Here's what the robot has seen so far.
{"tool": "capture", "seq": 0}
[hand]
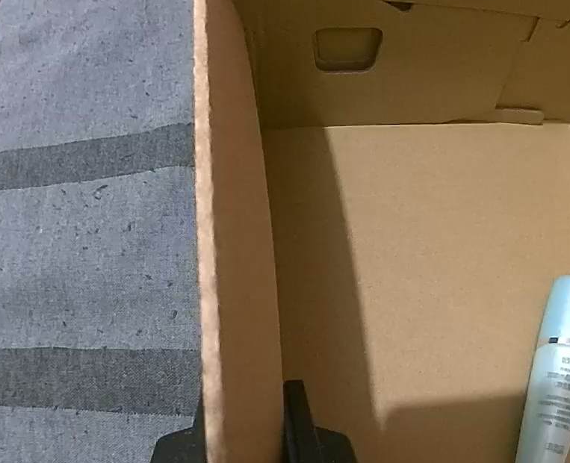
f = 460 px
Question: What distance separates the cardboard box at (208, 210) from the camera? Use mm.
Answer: ~82 mm

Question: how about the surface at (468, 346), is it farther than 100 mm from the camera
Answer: yes

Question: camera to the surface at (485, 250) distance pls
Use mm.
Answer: ~198 mm

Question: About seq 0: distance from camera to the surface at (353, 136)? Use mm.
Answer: ~225 mm

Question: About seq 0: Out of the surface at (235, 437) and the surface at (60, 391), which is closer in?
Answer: the surface at (235, 437)

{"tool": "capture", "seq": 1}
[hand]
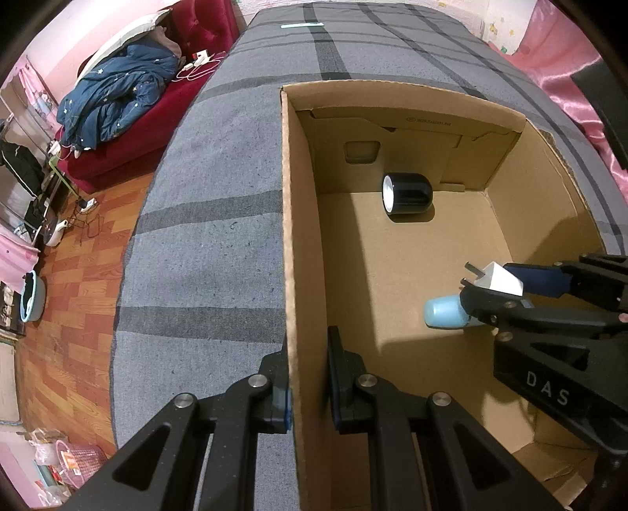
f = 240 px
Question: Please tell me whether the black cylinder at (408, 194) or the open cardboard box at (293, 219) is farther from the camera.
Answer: the black cylinder

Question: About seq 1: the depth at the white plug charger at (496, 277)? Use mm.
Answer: ~117 mm

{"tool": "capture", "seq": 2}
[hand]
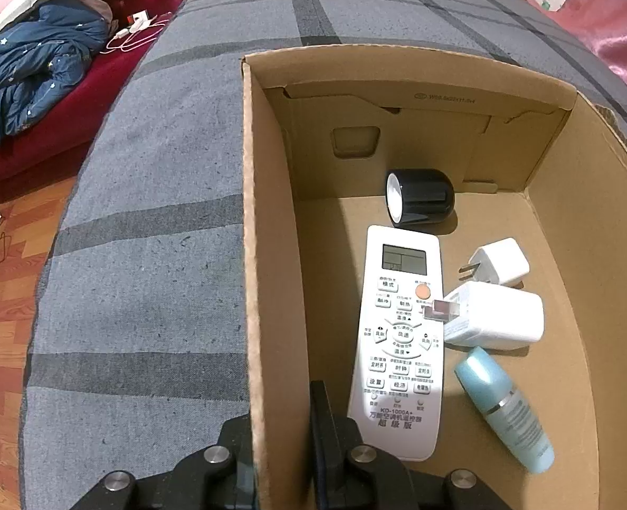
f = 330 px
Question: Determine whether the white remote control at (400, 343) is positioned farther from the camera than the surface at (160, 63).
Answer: no

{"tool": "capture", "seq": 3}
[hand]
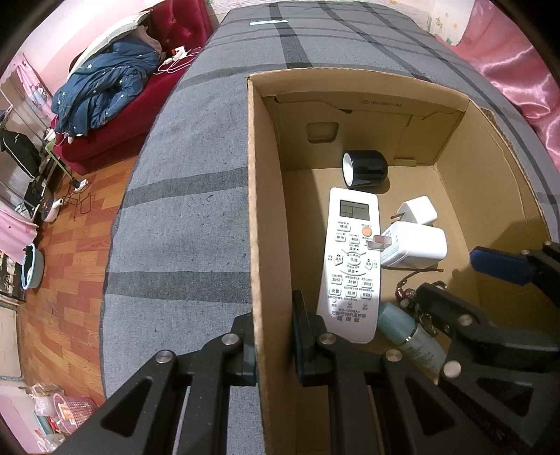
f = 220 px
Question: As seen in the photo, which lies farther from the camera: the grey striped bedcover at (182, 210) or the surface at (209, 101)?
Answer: the surface at (209, 101)

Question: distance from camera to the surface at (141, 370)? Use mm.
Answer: ~54 mm

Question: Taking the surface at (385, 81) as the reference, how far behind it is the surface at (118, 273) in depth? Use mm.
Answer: ~77 mm

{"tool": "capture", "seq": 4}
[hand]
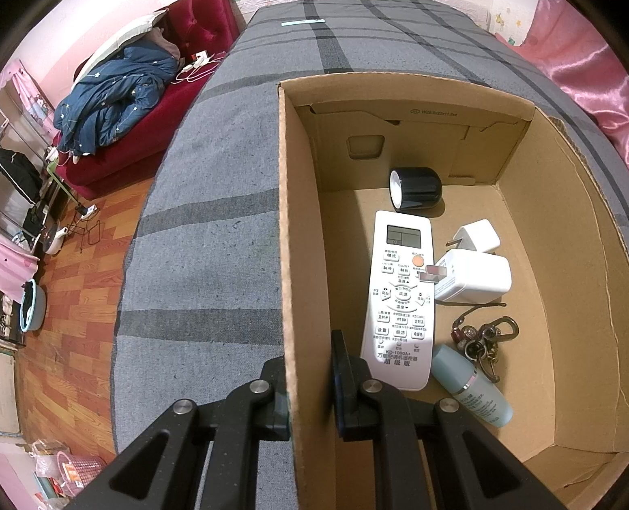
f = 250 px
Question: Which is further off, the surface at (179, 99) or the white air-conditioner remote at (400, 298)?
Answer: the surface at (179, 99)

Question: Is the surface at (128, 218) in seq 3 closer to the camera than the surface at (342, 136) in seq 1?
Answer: no

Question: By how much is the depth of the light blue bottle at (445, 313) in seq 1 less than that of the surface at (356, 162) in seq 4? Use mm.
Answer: 47 mm

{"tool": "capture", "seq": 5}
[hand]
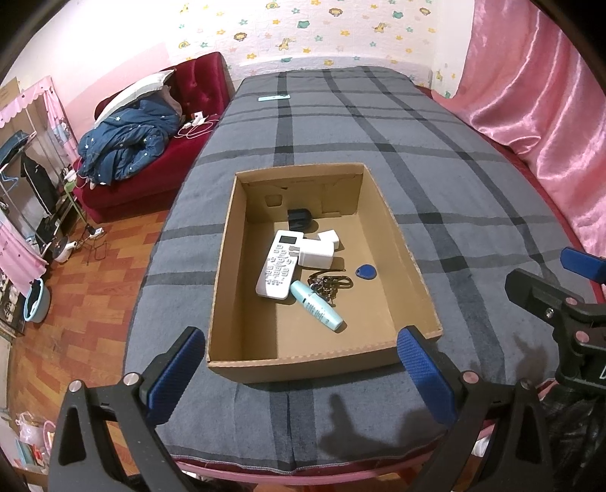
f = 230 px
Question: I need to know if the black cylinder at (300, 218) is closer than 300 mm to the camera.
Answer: no

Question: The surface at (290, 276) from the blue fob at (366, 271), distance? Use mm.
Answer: ~120 mm

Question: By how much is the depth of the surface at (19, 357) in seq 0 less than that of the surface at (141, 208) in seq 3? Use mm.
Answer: 52 mm

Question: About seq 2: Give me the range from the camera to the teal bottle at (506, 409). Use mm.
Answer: ~134 mm

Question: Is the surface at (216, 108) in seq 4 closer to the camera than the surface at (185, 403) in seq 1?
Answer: no

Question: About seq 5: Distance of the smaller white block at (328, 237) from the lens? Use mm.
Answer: ~374 mm

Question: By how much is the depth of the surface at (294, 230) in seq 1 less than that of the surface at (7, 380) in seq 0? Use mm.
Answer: 82 mm

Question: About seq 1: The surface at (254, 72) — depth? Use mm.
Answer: ~360 mm

